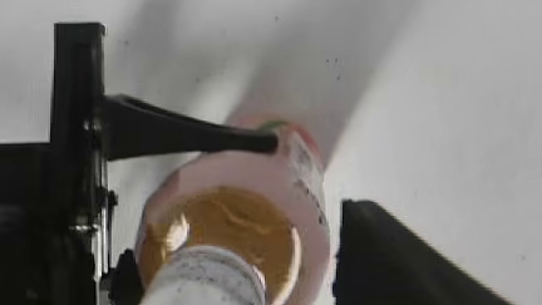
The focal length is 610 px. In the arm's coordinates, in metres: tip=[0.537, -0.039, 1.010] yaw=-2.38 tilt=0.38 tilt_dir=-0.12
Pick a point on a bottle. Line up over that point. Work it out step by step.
Bottle: pixel (244, 296)
Going straight down, the gripper lands at: (230, 179)
Gap right in the picture ~ 0.010 m
Gap up in the picture ~ -0.015 m
Picture right, in the arm's axes = (cos(yaw), sin(yaw)) = (cos(-2.38), sin(-2.38)) = (-0.724, -0.690)
Picture up, in the arm's axes = (-sin(yaw), cos(yaw)) = (0.690, -0.724)
Move = gap right * picture right + gap up * picture up = 0.010 * (-0.724, -0.690) + (-0.015) * (0.690, -0.724) = (-0.018, 0.004) m
Goal = tip + move = (0.537, -0.039) + (-0.018, 0.004) = (0.519, -0.035) m
Length of the move = sqrt((-0.018)**2 + 0.004**2) = 0.018 m
Already lined up (within 0.02 m)? 0.018 < 0.02, so yes
